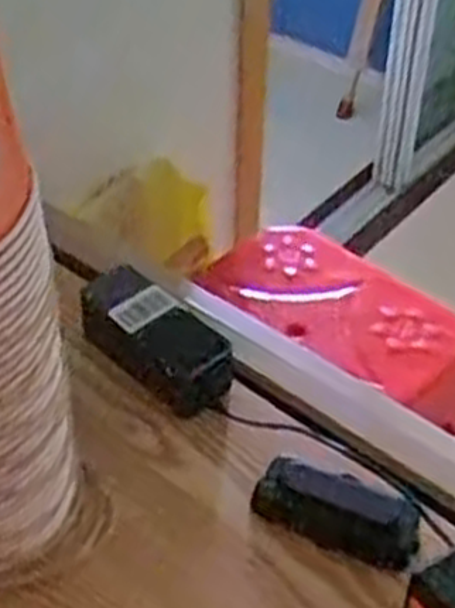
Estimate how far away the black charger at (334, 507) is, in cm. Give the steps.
Endpoints: (255, 482), (419, 542)
Actual span ≈ 11.9 cm
Span in pixels = √((419 - 255)² + (542 - 482)²) = 175 px
Focal length ≈ 1020 px
Depth = focal length · actual span / span in pixels = 1020 · 11.9 / 175 = 69.4 cm
